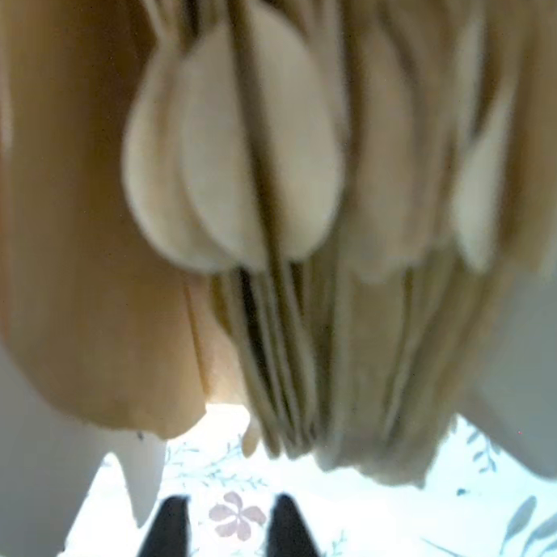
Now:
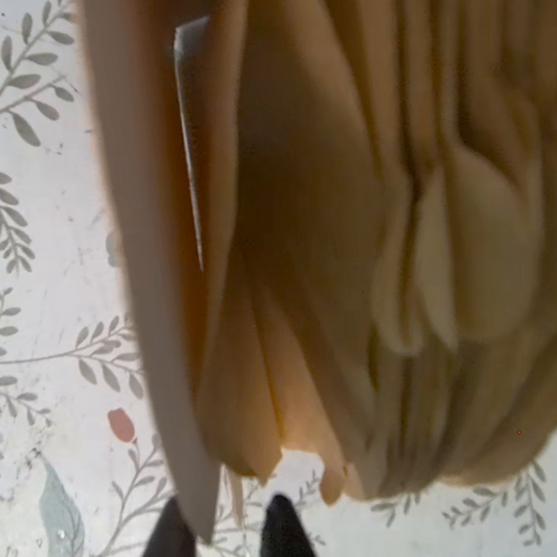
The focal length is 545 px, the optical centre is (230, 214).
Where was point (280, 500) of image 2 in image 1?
on the gripper
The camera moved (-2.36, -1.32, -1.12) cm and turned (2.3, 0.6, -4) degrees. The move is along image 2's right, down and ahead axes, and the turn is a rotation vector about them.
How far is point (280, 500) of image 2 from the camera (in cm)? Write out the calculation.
Same point in image 1: it moves with the camera, so can't triangulate
Estimated depth ≈ 9.8 cm
